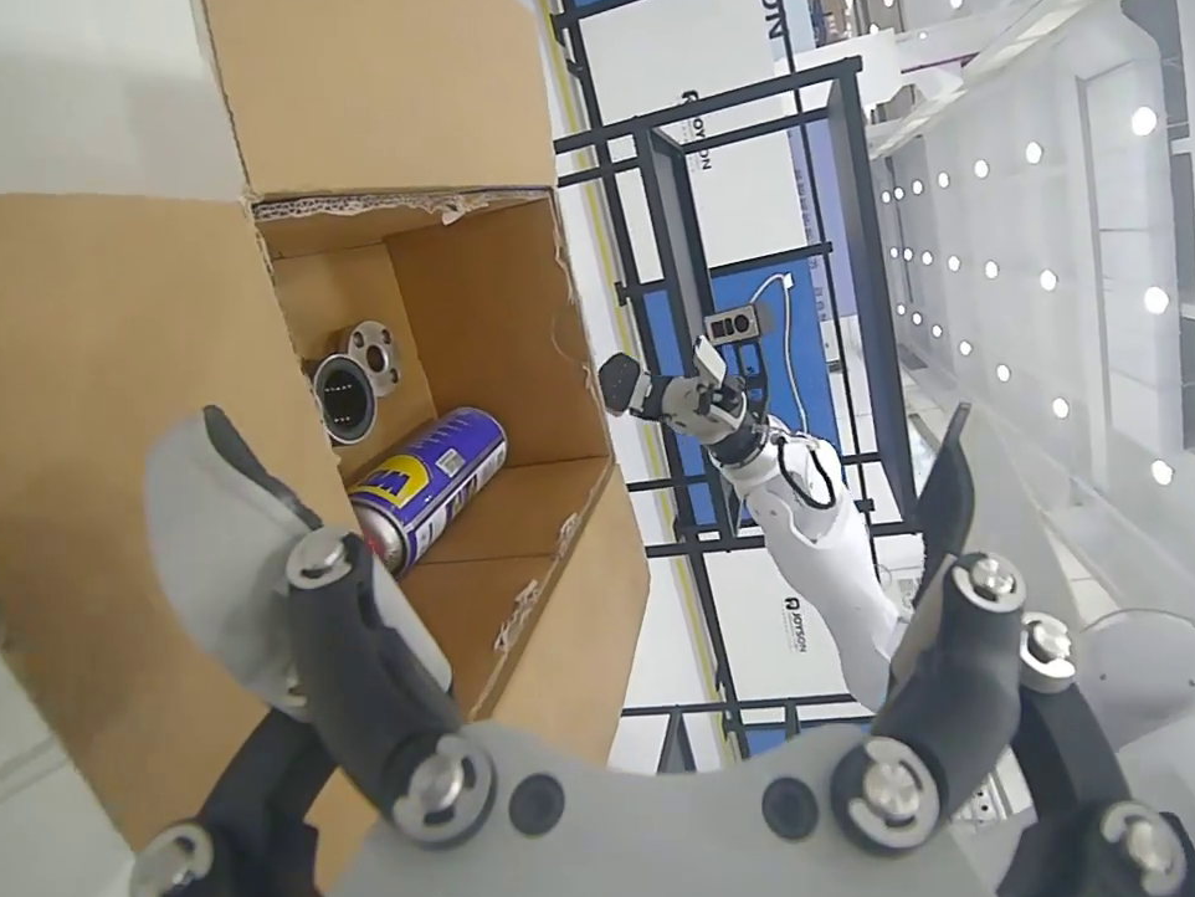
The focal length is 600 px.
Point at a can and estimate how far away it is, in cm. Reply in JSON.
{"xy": [406, 500], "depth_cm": 37.9}
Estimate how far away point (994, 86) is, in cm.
504.2
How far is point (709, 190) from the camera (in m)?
3.07
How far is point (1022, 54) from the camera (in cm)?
460.0
